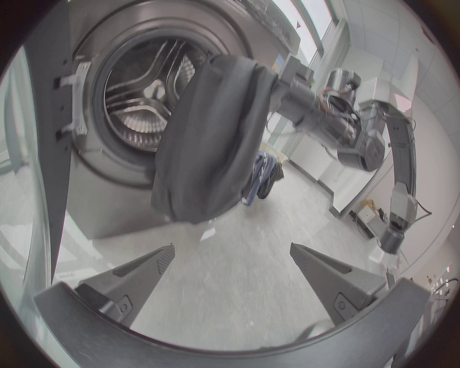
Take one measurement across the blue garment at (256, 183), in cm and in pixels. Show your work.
Real span: about 31.3 cm
Endpoints: (248, 206), (268, 153)
Apparent span = sqrt((268 - 248)^2 + (206 - 153)^2) = 57 px
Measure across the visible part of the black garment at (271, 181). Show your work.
Real span: about 25.6 cm
Endpoints: (261, 198), (281, 167)
Apparent span = sqrt((281 - 261)^2 + (198 - 167)^2) = 37 px
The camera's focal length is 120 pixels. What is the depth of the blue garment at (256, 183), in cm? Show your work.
Distance = focal length * real span / apparent span = 120 * 31.3 / 57 = 65.9 cm
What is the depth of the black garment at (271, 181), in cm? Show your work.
Distance = focal length * real span / apparent span = 120 * 25.6 / 37 = 83.0 cm
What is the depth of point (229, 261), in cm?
48.7
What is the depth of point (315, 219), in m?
1.069
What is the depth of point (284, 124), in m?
1.744
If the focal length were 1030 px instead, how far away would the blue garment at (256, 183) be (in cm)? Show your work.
Distance = focal length * real span / apparent span = 1030 * 31.3 / 57 = 565.6 cm
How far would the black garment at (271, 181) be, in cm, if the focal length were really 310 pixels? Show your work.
Distance = focal length * real span / apparent span = 310 * 25.6 / 37 = 214.5 cm
